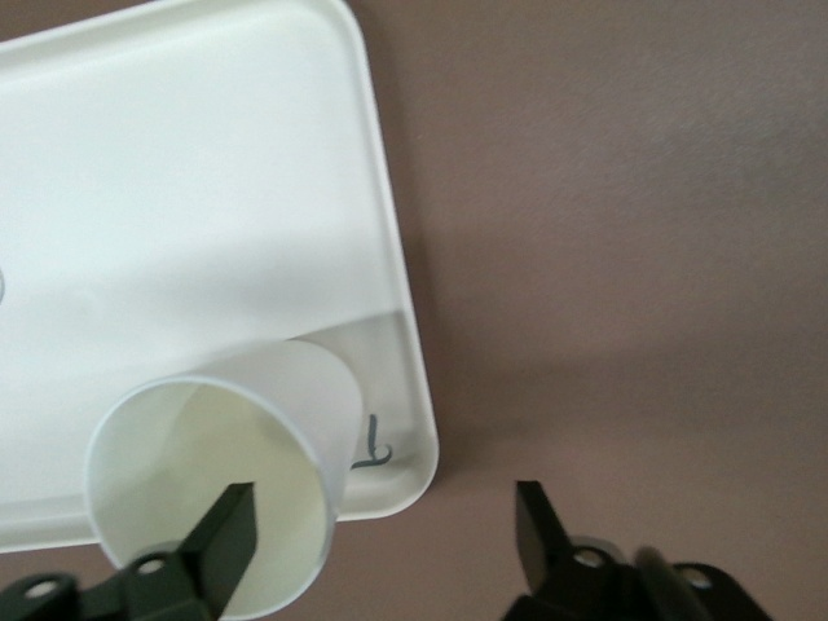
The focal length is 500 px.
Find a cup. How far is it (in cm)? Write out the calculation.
Pixel: (300, 426)
Opposite edges: (93, 435), (340, 499)
Span in the image = √((340 - 93)² + (499 - 435)²) = 255 px
Actual span ≈ 7.6 cm
Depth = focal length · actual span / span in the image = 500 · 7.6 / 255 = 14.9 cm
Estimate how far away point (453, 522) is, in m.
0.230
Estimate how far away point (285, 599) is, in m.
0.144
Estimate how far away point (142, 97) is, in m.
0.203
